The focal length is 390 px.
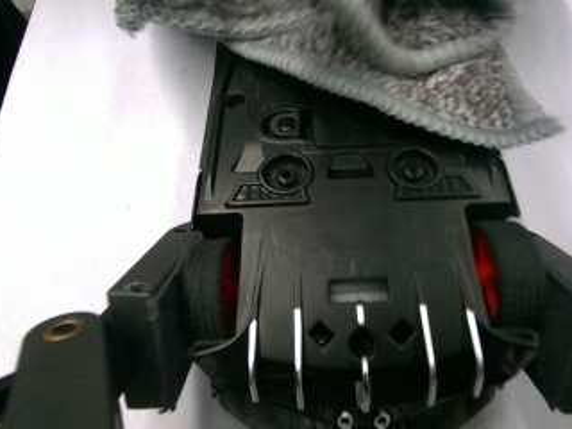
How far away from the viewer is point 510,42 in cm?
14.4

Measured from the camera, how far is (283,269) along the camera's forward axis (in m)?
0.067

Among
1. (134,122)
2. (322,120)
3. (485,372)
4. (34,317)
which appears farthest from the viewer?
(134,122)

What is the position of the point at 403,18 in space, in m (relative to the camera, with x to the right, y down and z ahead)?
(0.029, -0.049, 0.095)

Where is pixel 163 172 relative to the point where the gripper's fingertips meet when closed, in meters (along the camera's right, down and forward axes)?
(-0.055, -0.020, 0.018)

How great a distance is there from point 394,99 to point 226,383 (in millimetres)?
63

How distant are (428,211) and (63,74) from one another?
0.150 m

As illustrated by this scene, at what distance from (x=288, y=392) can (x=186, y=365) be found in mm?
20

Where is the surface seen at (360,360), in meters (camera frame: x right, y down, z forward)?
(0.012, 0.023, 0.060)

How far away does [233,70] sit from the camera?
0.095m

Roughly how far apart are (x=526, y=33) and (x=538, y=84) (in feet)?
0.090

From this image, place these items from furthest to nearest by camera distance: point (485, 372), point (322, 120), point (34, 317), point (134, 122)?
point (134, 122) > point (34, 317) > point (322, 120) > point (485, 372)

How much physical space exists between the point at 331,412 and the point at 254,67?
3.02 inches

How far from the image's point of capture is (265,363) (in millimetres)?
62

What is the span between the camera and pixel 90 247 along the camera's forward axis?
0.392ft

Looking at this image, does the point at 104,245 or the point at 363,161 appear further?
the point at 104,245

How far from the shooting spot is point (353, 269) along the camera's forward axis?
0.216 feet

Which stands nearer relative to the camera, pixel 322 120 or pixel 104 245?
pixel 322 120

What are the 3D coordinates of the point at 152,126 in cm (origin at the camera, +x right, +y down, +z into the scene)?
(-4.6, -3.1, 13.9)

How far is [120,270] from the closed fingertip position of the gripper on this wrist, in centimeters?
6.4

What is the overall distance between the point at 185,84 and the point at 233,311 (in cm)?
10.4

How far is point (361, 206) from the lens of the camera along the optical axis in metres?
0.072

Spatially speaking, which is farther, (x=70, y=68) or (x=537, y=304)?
(x=70, y=68)

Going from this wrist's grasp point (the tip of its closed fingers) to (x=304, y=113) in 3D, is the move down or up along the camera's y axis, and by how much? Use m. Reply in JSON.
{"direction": "up", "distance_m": 0.029}

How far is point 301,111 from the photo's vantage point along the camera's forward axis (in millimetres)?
86

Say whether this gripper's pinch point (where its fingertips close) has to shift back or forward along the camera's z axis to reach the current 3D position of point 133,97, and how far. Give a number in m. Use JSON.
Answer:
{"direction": "forward", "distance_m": 0.034}

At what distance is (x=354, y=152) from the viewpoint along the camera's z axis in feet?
0.257
